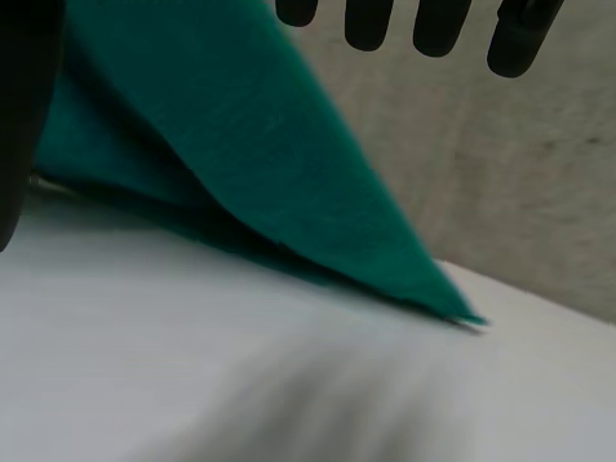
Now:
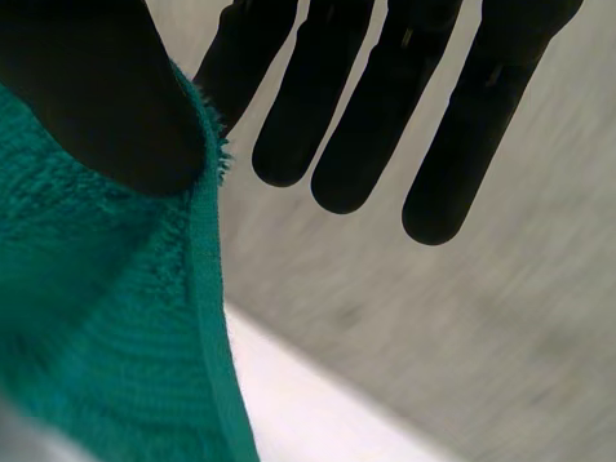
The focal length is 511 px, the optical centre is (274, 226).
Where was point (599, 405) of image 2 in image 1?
out of view
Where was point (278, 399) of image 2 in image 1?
[610, 358]
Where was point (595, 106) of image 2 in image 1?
out of view
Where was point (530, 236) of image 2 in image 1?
out of view
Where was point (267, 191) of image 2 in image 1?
[510, 142]
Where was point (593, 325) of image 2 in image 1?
out of view
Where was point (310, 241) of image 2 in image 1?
[575, 185]
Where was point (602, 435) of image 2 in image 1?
out of view
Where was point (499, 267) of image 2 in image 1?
out of view
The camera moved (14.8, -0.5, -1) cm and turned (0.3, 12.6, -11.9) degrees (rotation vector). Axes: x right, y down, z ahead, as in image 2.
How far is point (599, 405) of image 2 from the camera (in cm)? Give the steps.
Same point in image 1: out of view, so can't triangulate
Depth ≈ 47.9 cm
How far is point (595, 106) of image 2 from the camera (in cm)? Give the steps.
Same point in image 1: out of view, so can't triangulate
Depth ≈ 46.7 cm
